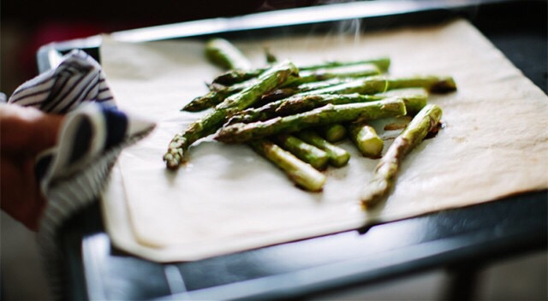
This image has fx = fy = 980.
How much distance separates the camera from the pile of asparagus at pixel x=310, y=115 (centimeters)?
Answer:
73.8
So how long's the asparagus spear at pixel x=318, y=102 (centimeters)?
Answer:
15.2
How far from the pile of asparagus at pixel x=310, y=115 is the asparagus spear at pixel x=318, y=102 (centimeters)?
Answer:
2.2
